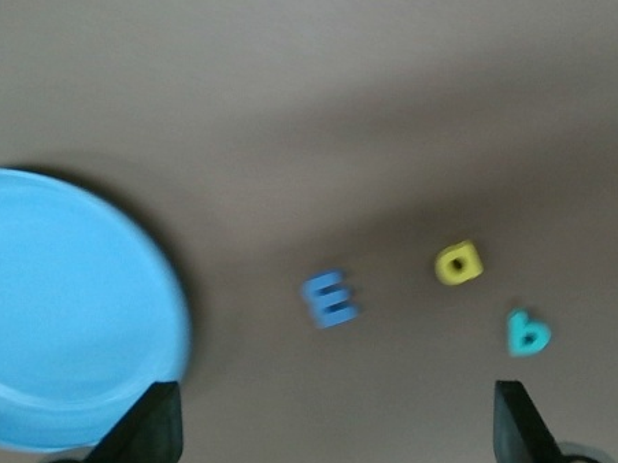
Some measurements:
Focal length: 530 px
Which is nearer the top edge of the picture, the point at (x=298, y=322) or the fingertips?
The point at (x=298, y=322) is closer to the top edge than the fingertips.
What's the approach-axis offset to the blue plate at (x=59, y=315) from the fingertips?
The blue plate at (x=59, y=315) is 17.9 cm ahead.
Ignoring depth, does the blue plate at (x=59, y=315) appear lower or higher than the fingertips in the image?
In the image, the blue plate at (x=59, y=315) appears higher than the fingertips.
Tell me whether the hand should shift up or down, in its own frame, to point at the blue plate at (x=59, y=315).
Move the gripper down.
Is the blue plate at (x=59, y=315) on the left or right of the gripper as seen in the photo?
For the blue plate at (x=59, y=315), it's left.
